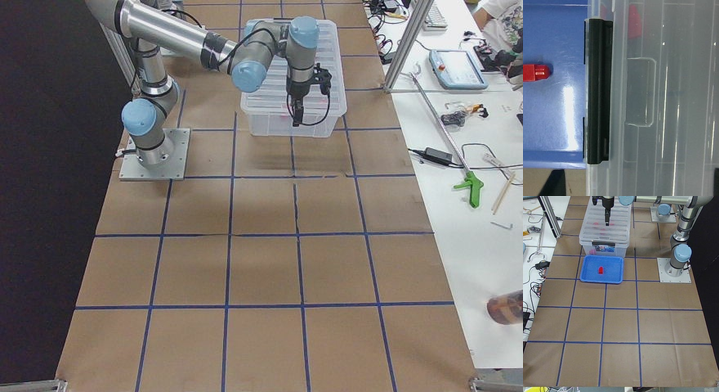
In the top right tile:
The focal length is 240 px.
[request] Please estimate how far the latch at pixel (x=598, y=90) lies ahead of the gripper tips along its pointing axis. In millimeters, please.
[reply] 142
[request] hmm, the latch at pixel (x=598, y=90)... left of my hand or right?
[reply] left
